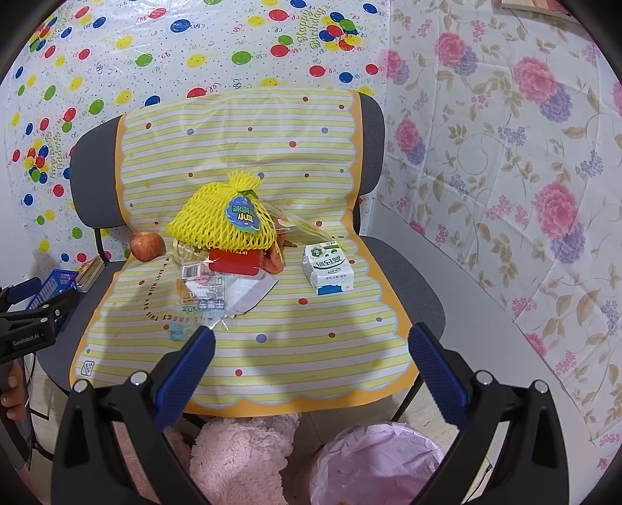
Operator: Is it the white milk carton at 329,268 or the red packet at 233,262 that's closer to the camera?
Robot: Looks like the red packet.
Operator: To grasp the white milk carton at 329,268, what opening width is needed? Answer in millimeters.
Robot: It measures about 79 millimeters.
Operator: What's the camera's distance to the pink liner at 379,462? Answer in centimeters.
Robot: Approximately 36.9 centimeters.
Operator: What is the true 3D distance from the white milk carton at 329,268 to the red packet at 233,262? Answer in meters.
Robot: Estimated: 0.158 meters.
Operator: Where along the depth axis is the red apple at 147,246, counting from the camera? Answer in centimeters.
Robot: About 45.0 centimeters.
